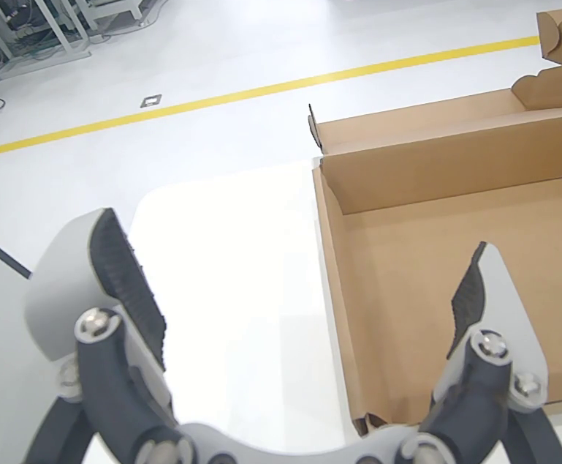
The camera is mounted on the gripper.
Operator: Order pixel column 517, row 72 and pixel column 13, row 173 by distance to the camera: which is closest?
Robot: Pixel column 517, row 72 is closer.
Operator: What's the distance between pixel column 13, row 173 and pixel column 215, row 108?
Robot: 126 cm
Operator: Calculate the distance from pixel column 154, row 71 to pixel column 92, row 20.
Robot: About 131 cm, straight-line.
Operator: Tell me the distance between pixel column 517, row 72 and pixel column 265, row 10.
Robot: I'd say 203 cm.
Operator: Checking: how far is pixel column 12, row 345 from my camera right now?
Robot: It's 50 cm away.
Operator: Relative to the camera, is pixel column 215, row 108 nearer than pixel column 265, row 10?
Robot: yes
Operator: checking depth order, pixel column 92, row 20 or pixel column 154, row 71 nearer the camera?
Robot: Pixel column 154, row 71 is nearer the lens.
